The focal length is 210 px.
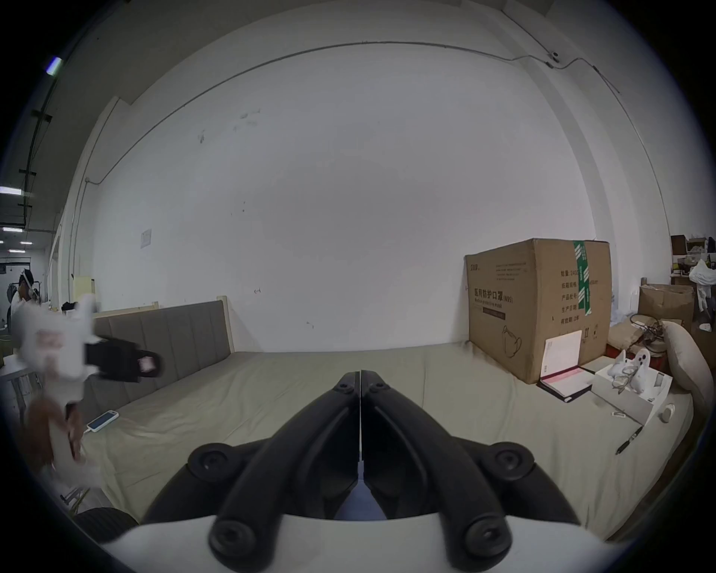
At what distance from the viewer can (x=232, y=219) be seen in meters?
1.239

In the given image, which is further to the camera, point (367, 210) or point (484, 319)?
point (367, 210)

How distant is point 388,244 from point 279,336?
2.809ft

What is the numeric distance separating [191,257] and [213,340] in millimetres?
712

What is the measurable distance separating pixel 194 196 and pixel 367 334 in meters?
1.698

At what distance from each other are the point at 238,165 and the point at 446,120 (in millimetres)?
1516

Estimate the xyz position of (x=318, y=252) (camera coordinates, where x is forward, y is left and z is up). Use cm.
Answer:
(119.4, 22.8, 19.6)

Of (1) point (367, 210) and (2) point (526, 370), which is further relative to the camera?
(1) point (367, 210)

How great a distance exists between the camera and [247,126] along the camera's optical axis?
4.015 feet

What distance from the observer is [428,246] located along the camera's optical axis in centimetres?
114.2

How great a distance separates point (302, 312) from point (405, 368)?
2.181 ft

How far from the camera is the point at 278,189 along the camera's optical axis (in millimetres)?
1206

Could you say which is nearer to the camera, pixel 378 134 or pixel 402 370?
pixel 402 370

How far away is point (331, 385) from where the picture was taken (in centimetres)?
75.3

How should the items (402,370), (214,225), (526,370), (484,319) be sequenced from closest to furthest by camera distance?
(526,370) < (402,370) < (484,319) < (214,225)

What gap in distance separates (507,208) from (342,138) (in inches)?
45.85

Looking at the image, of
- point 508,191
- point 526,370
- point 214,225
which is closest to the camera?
point 526,370

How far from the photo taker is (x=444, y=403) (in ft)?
1.798

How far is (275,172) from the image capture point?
1.206m

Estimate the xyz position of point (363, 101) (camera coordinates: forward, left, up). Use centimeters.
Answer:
(113.8, -4.0, 133.3)

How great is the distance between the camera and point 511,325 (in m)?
0.678

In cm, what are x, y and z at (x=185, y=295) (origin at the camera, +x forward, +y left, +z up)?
(129.4, 134.3, -6.9)

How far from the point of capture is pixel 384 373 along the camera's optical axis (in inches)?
32.84
